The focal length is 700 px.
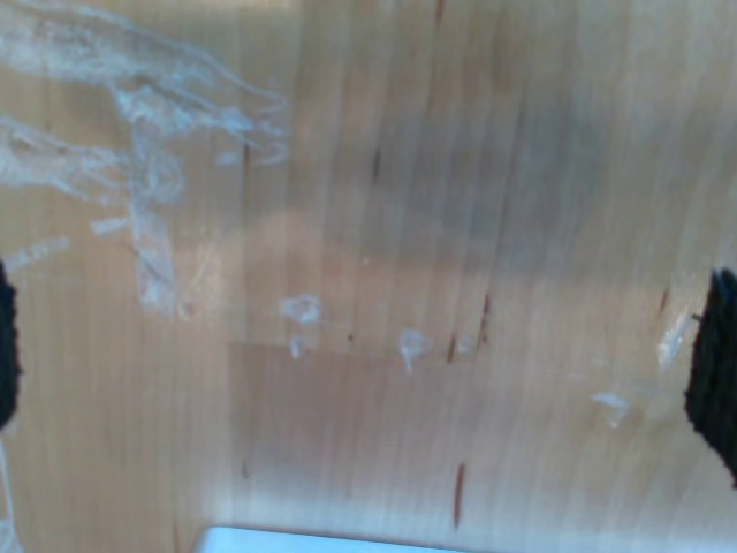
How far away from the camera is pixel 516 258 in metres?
0.113

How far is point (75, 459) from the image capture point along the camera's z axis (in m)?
0.140

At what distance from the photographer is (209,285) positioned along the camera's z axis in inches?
4.72

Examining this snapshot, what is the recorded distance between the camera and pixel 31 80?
10.7 cm

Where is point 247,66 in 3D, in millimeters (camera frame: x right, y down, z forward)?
(-19, -30, 103)

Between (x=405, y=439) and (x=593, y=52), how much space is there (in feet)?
0.244

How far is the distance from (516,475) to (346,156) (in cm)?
6.9

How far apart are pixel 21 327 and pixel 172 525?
5.1 cm

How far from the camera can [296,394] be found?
0.129 metres

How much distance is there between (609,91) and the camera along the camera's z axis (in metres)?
0.100

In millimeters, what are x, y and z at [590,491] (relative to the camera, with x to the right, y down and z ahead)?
(40, 41, 133)

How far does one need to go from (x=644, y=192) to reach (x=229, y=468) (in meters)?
0.091

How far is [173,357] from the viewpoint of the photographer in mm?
127

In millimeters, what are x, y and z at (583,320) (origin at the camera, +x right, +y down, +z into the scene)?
(34, 8, 117)

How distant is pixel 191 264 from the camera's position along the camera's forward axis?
118mm

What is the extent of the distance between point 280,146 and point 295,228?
0.045ft

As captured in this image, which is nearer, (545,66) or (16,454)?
(545,66)

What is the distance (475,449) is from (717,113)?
0.230ft

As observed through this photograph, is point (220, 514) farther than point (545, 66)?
Yes

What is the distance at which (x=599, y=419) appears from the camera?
0.126m

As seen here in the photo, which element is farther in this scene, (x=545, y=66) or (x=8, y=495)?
(x=8, y=495)
